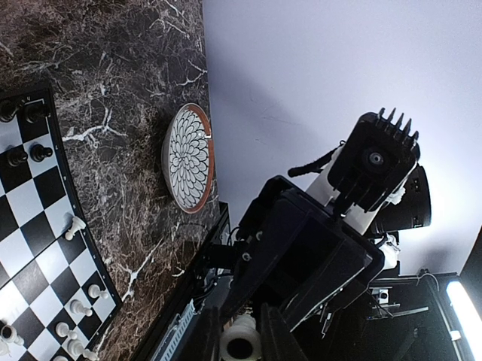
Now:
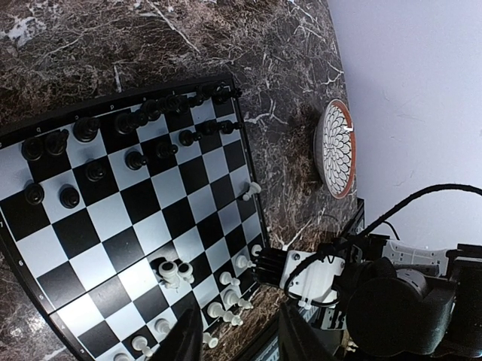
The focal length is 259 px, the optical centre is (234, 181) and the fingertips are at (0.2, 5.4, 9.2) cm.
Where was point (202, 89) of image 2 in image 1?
[1, 108]
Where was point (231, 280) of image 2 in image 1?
[67, 332]
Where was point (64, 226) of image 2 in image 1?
out of view
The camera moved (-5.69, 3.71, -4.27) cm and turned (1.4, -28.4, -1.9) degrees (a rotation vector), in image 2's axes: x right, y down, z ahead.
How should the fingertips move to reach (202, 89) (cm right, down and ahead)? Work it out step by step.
Match in image 1: (1, 108)
Lens distortion: too large to triangulate
Estimated depth ~ 24.7 cm
Right of the camera ~ -3.2 cm
Down from the camera ~ -9.3 cm
Offset = (right, down, depth) - fingertips = (-3.2, -9.3, 24.7) - (0.2, 5.4, 9.2) = (-3.4, -14.7, 15.5) cm
Would the fingertips close on that exact spot? no
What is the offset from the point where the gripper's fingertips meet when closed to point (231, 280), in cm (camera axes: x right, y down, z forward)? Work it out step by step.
Match in image 1: (67, 332)
Lens distortion: too large to triangulate
Estimated depth ~ 28.4 cm
Right of the camera ~ -0.3 cm
Down from the camera ~ 11.3 cm
Offset = (right, down, depth) - fingertips = (-0.3, 11.3, 28.4) - (0.2, 5.4, 9.2) = (-0.5, 5.9, 19.2) cm
Would the fingertips close on that exact spot? no
